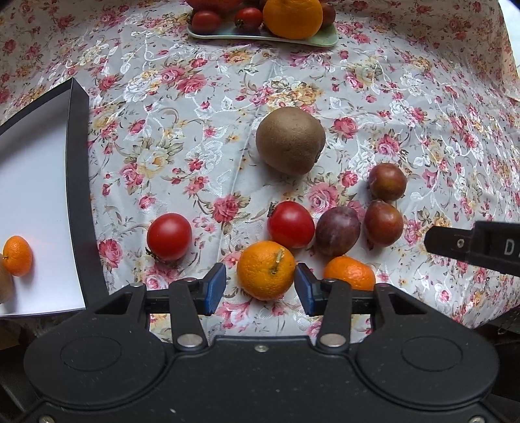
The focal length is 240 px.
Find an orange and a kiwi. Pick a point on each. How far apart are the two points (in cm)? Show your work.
Orange: at (266, 266), depth ≈ 15.2 cm
Kiwi: at (289, 137), depth ≈ 16.6 cm
Difference across the image ≈ 8.9 cm
Depth difference = 16.6 - 15.2 = 1.4 cm
Total distance = sqrt(difference across the image^2 + depth difference^2) = sqrt(8.9^2 + 1.4^2) = 9.0 cm
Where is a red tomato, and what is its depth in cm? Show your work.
Pixel: (289, 224)
Edge pixels: (270, 214), (312, 236)
Span in the image = sqrt((312 - 270)^2 + (236 - 214)^2) = 47 px
Physical span ≈ 3.5 cm
Depth = focal length * physical span / span in the image = 240 * 3.5 / 47 = 17.9 cm
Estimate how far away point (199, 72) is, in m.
0.213
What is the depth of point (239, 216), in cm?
19.2
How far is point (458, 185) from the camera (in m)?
0.223
